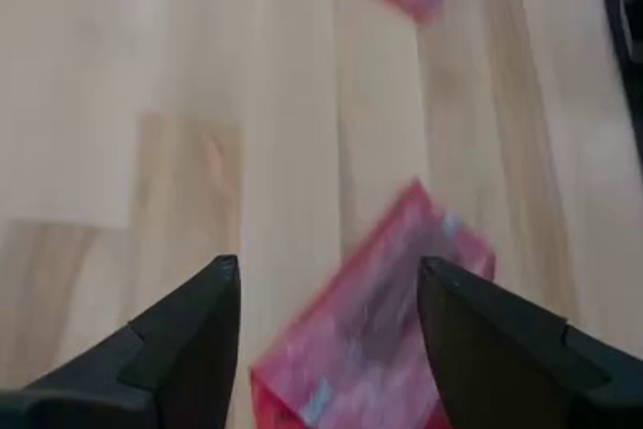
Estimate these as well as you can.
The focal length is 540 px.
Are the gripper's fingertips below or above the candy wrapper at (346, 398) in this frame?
above
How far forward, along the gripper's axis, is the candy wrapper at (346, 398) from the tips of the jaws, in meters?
0.067
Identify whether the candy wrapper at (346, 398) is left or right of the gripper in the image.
right
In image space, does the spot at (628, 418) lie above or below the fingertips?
below
